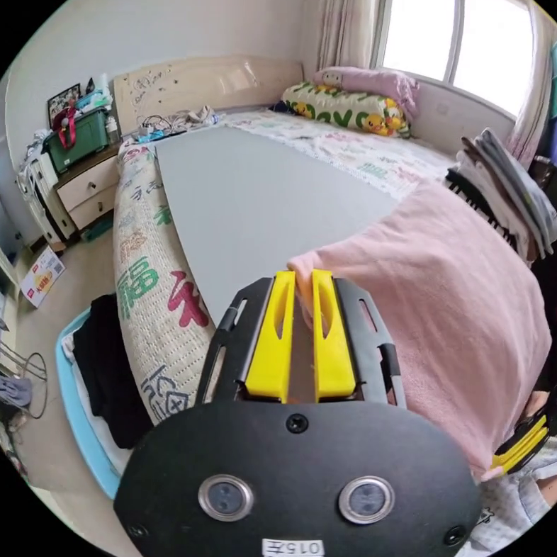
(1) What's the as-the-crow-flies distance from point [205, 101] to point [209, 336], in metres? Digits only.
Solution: 2.342
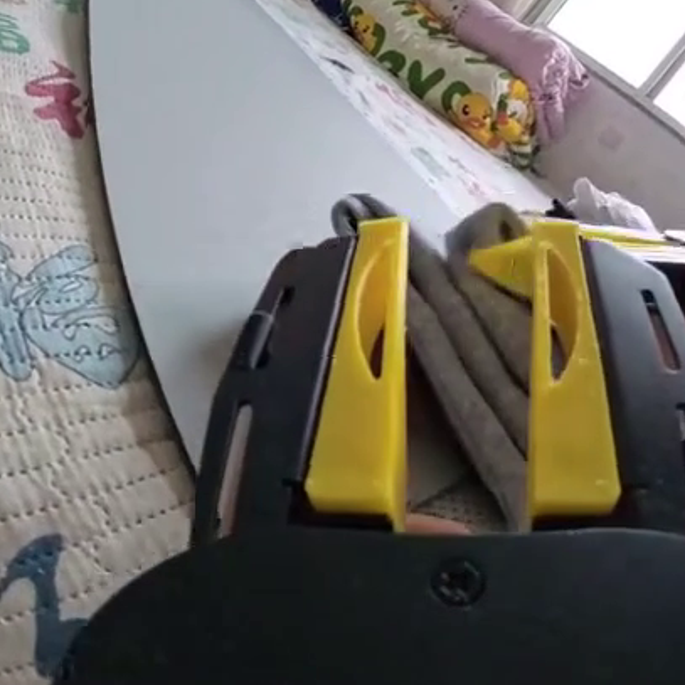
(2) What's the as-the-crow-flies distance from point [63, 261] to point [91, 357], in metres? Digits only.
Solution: 0.062
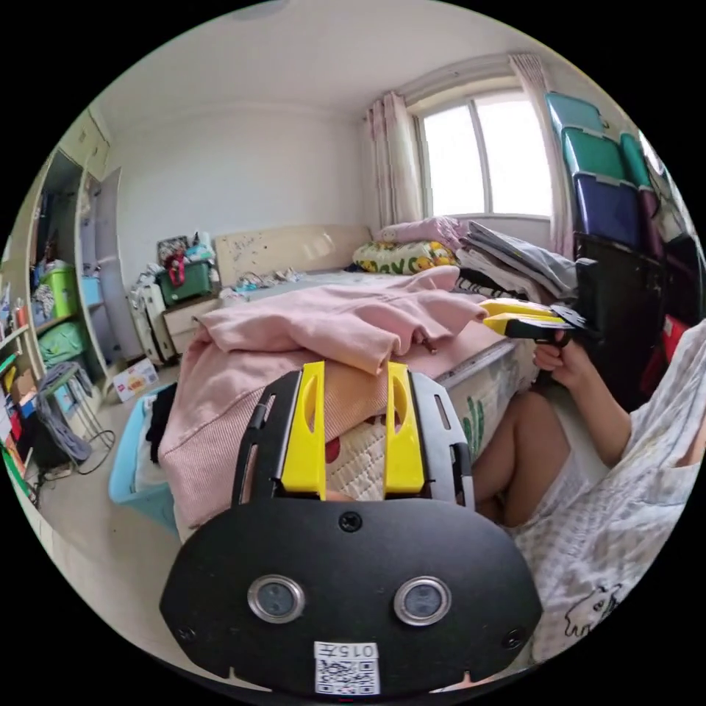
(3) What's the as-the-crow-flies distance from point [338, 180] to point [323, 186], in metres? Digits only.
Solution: 0.290
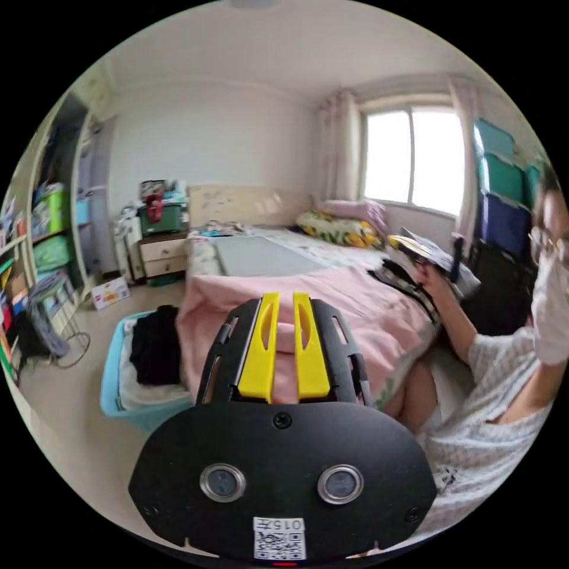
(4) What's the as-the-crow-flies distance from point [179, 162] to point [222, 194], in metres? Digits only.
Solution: 0.855
